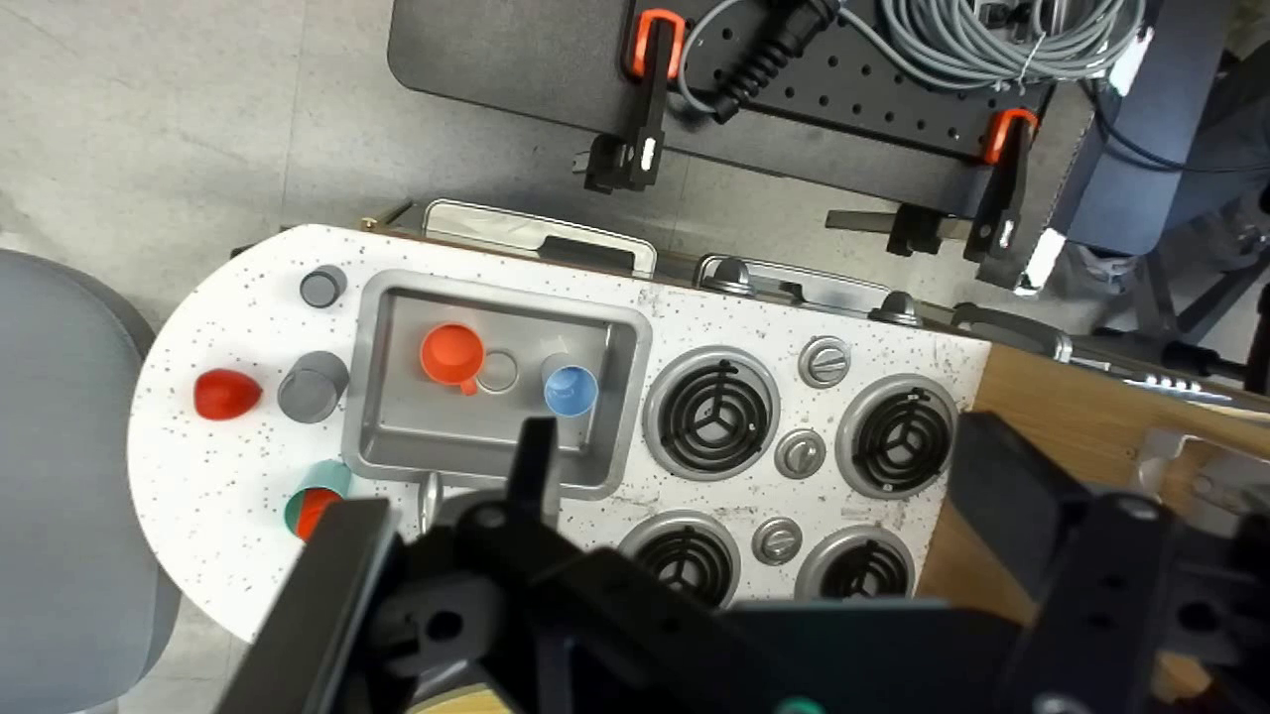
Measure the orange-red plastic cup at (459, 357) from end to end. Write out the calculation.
Actual span ≈ 5.6 cm
Endpoints: (422, 341), (481, 367)
Span in the image = √((481 − 422)² + (367 − 341)²) = 64 px
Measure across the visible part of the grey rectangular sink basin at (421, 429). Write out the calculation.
Actual span ≈ 24.7 cm
Endpoints: (352, 368), (637, 416)
Span in the image = √((637 − 352)² + (416 − 368)²) = 289 px
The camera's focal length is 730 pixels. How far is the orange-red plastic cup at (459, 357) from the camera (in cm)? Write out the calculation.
Distance = focal length × actual span / span in the image = 730 × 5.6 / 64 = 63.9 cm
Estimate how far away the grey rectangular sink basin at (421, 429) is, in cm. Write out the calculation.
Distance = focal length × actual span / span in the image = 730 × 24.7 / 289 = 62.4 cm
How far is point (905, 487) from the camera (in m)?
0.712
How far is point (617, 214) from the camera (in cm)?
116.4
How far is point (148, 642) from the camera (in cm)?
72.3
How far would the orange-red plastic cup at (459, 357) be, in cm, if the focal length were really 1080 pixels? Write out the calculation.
Distance = focal length × actual span / span in the image = 1080 × 5.6 / 64 = 94.5 cm
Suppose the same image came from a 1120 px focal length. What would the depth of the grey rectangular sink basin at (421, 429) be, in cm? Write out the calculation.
Distance = focal length × actual span / span in the image = 1120 × 24.7 / 289 = 95.7 cm
